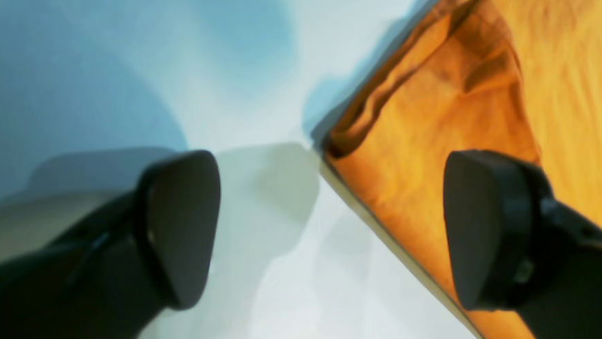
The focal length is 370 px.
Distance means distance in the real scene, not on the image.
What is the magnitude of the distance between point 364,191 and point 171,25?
9.5cm

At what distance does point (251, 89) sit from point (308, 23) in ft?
0.125

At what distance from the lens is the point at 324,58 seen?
0.160 m

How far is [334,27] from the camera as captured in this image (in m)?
0.163

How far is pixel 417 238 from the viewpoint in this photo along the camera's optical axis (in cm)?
17.1

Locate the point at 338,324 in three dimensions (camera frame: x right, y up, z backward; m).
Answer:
(0.017, -0.068, -0.158)

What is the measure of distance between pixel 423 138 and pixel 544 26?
13.0 centimetres

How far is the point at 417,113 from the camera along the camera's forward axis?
0.573 ft

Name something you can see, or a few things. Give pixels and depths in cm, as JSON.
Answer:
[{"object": "shirt", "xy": [579, 84], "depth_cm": 24.7}]

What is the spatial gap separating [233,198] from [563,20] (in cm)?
24.5

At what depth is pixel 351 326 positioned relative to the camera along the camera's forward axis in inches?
6.32

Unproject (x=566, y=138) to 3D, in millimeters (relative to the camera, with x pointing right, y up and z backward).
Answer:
(183, 22, -241)

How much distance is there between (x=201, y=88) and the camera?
0.139 metres

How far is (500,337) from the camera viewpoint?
0.195 m

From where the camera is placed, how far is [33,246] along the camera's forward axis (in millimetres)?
116

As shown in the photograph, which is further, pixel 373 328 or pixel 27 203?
pixel 373 328

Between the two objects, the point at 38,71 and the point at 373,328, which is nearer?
the point at 38,71
